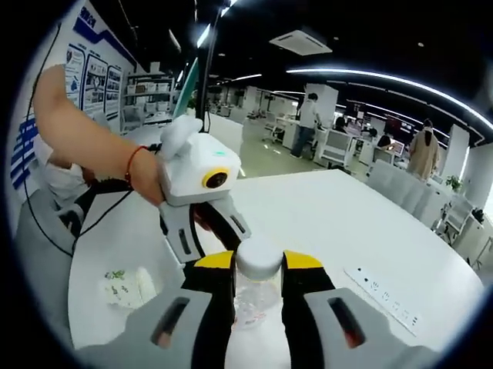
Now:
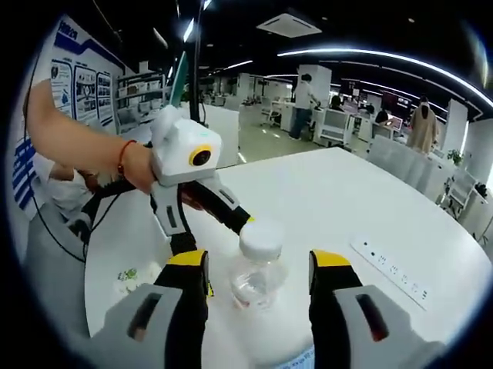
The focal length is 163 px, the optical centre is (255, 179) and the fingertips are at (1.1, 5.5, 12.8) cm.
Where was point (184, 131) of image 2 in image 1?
[198, 149]
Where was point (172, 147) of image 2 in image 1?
[183, 166]
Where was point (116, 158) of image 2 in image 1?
[125, 165]
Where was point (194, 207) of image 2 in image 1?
[202, 227]
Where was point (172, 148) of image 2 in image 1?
[184, 167]
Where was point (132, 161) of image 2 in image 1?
[139, 169]
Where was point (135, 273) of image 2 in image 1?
[123, 274]
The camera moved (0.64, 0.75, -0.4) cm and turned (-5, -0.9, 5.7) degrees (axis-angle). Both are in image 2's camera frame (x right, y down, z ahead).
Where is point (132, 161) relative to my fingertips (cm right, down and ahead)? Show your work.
In image 1: (139, 169)
Lens distortion: too large to triangulate
Depth ≈ 17.8 cm
Right of the camera ≈ -17.2 cm
Down from the camera ≈ -2.5 cm
Offset = (right, down, depth) − fingertips = (-17.2, -2.5, 17.8) − (1.1, 5.5, 12.8) = (-18.3, -8.0, 5.0) cm
Between the fingers? no
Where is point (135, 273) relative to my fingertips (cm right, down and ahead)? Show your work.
In image 1: (123, 274)
Lens distortion: too large to triangulate
Depth ≈ 15.4 cm
Right of the camera ≈ -17.0 cm
Down from the camera ≈ 13.4 cm
Offset = (right, down, depth) − fingertips = (-17.0, 13.4, 15.4) − (1.1, 5.5, 12.8) = (-18.1, 7.9, 2.6) cm
Between the fingers? no
